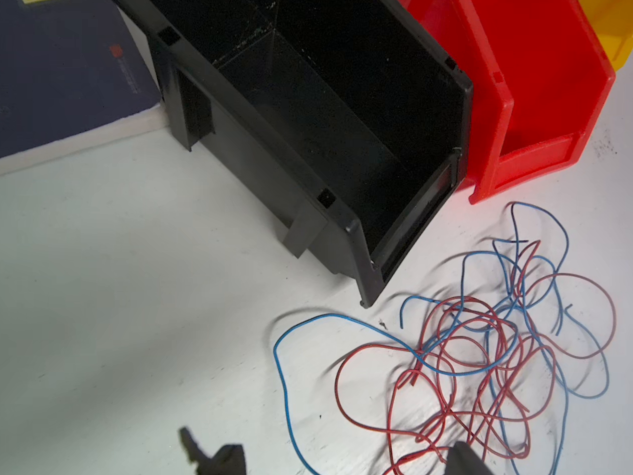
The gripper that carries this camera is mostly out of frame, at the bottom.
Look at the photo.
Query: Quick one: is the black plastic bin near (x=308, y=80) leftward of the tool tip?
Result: yep
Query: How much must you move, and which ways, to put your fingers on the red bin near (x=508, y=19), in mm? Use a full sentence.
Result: The three-part move needed to put the fingertips on the red bin near (x=508, y=19) is 137 millimeters to the right, 134 millimeters up and 280 millimeters forward.
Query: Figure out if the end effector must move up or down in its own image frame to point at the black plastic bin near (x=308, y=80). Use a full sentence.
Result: To point straight at the black plastic bin near (x=308, y=80), the robot's hand shifts in its camera picture up.
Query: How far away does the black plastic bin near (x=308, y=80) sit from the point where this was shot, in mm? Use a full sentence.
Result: The estimated depth of the black plastic bin near (x=308, y=80) from the camera is 243 millimeters.
